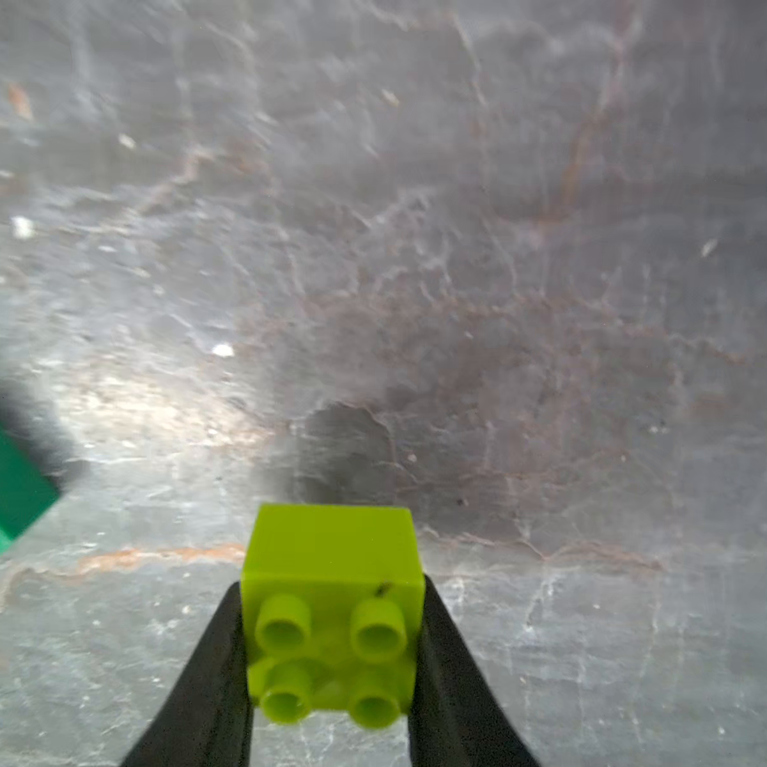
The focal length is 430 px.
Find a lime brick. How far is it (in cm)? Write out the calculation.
Position in the image: (333, 579)
Edges: (243, 613), (421, 619)
Size in pixels = √((421 - 243)² + (619 - 613)²) = 178 px
Actual size ≈ 3.2 cm
Depth = focal length × actual size / size in pixels = 430 × 3.2 / 178 = 7.7 cm
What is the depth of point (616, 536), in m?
0.11
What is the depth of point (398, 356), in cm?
10.3
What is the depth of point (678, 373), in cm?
10.0
